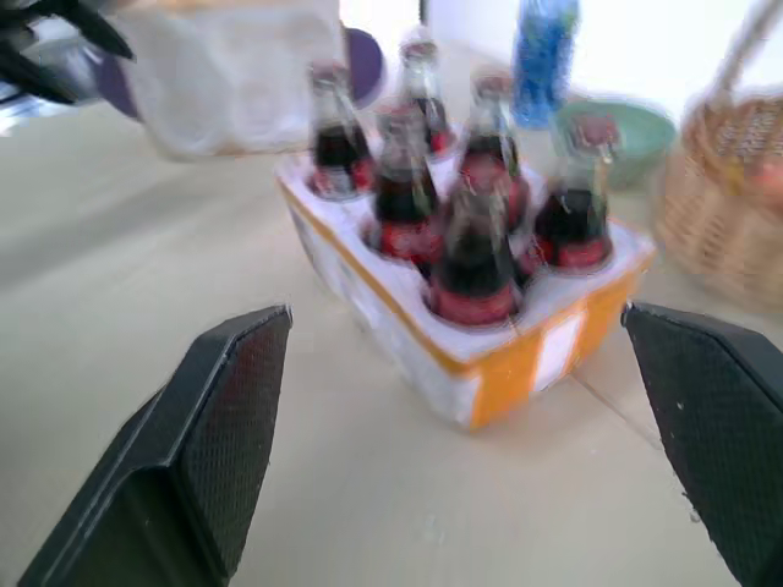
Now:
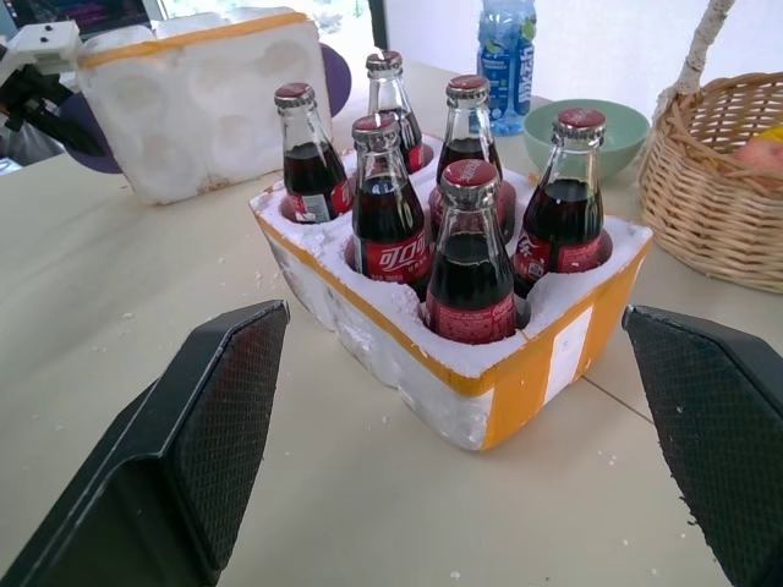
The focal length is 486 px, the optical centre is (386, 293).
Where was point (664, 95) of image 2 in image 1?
[693, 109]
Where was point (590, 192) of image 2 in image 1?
[596, 201]
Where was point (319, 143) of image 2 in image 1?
[347, 123]
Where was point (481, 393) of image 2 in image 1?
[470, 377]
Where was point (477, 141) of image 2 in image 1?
[497, 138]
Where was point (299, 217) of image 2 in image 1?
[322, 192]
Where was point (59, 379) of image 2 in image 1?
[85, 318]
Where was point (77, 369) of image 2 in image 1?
[103, 311]
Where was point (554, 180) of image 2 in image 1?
[564, 186]
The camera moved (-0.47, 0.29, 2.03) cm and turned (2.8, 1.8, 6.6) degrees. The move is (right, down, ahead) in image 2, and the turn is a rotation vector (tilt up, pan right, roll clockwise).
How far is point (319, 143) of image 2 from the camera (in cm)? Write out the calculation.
In image 1: (347, 123)
Lens distortion: small
Corrected for the turn = (347, 123) rotated by (-2.8, -1.8, -6.6) degrees = (315, 155)
Shift in y = 155 - 143 = 12 px
Pixels from centre = 155 - 293 = -138 px
Depth = (focal length · move down - pixels from centre · move ahead) / shift = (486 · 0.29 - (-138) · 2.03) / 12 = (140.94 - (-280.14)) / 12 = 421.08 / 12 = 35.1 cm
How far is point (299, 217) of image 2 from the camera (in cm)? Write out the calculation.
In image 1: (322, 192)
Lens distortion: small
Corrected for the turn = (322, 192) rotated by (-2.8, -1.8, -6.6) degrees = (297, 225)
Shift in y = 225 - 217 = 8 px, too small to triangulate
Depth by eye ≈ 36.2 cm
